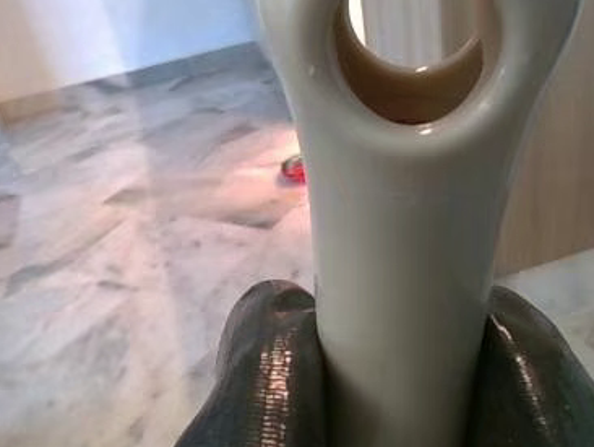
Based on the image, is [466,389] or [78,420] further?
[78,420]

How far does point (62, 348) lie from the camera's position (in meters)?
1.298

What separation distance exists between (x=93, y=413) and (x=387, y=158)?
116.1cm

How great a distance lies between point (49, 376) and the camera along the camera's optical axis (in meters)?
1.230

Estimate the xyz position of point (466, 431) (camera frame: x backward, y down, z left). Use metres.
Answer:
(-0.084, 0.027, -0.022)

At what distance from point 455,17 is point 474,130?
3.193ft

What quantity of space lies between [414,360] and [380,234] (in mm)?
17

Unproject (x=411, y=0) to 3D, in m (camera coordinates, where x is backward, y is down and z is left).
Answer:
(-1.080, -0.352, -0.184)

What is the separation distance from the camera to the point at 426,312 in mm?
70

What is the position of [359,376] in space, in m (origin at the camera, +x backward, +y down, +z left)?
(-0.075, 0.017, -0.007)

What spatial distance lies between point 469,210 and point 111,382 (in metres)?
1.204

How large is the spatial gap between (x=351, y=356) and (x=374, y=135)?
0.027 meters

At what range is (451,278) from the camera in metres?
0.069

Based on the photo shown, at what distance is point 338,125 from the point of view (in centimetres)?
6.2

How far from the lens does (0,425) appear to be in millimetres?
1140

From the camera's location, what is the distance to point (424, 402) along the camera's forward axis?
0.249ft

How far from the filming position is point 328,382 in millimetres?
78

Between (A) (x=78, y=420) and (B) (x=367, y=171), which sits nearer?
(B) (x=367, y=171)

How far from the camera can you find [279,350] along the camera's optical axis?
0.073 meters
